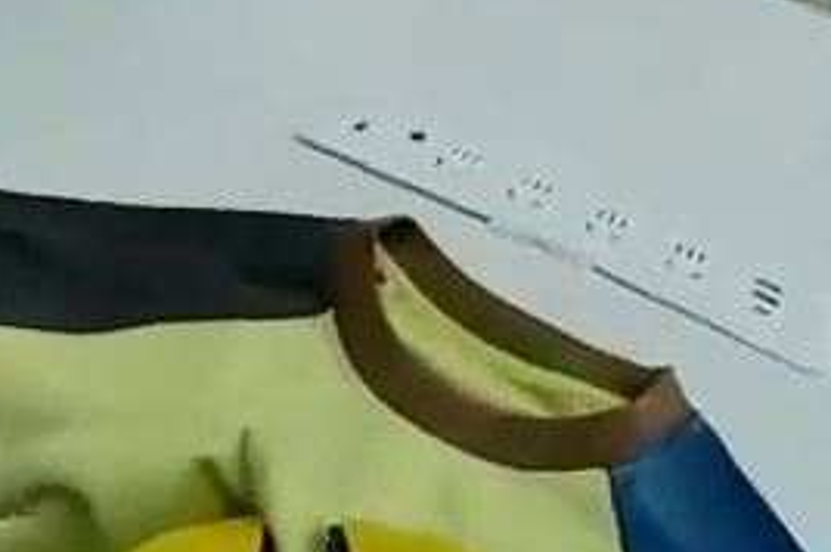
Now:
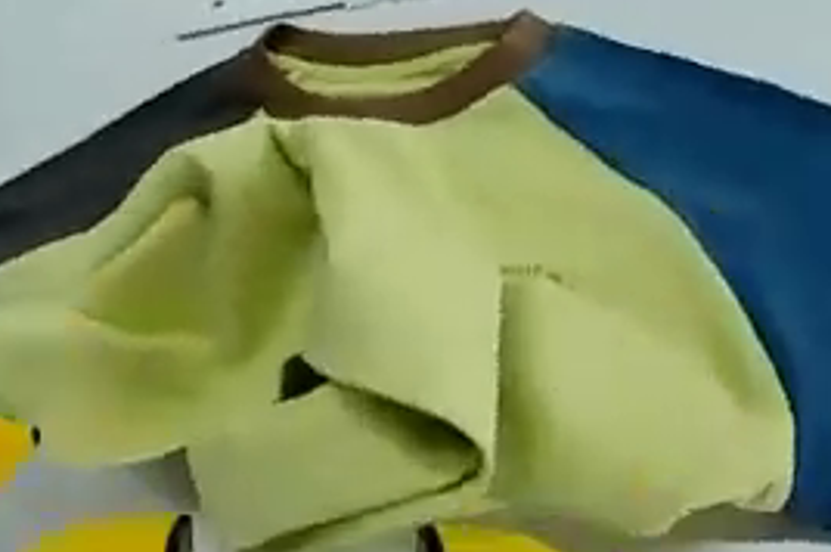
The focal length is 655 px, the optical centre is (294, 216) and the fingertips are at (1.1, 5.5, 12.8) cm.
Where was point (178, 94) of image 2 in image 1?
[260, 227]
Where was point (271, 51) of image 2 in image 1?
[381, 243]
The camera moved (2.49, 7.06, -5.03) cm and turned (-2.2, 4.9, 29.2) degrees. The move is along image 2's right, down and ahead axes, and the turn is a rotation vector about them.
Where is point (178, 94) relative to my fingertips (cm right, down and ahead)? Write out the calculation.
Same point in image 1: (260, 227)
Lens distortion: small
With the camera's turn undone = (260, 227) rotated by (2.2, -4.9, -29.2) degrees = (209, 232)
Disparity in y = 232 - 94 = 138 px
Pixels from centre = 232 - 216 = 16 px
Depth = (focal length × move down - pixels from centre × move ahead) / disparity = (655 × 7.06 - 16 × (-5.03)) / 138 = (4624.3 - (-80.48)) / 138 = 4704.78 / 138 = 34.1 cm
Right of the camera ≈ -6.2 cm
Down from the camera ≈ -6.5 cm
From the fingertips = (right, down, depth) - fingertips = (-6.2, -6.5, 34.1) - (1.1, 5.5, 12.8) = (-7.3, -12.0, 21.3) cm
Would closing now pinch that exact spot? no
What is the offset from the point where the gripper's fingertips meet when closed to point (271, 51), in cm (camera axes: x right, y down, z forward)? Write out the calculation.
Same point in image 1: (381, 243)
Lens distortion: small
With the camera's turn undone = (381, 243) rotated by (2.2, -4.9, -29.2) degrees = (323, 187)
Disparity in y = 187 - 51 = 136 px
Pixels from centre = 187 - 216 = -29 px
Depth = (focal length × move down - pixels from centre × move ahead) / disparity = (655 × 7.06 - (-29) × (-5.03)) / 136 = (4624.3 - 145.87) / 136 = 4478.43 / 136 = 32.9 cm
Right of the camera ≈ -1.2 cm
Down from the camera ≈ -8.5 cm
From the fingertips = (right, down, depth) - fingertips = (-1.2, -8.5, 32.9) - (1.1, 5.5, 12.8) = (-2.3, -14.0, 20.1) cm
Would closing now pinch that exact spot? no
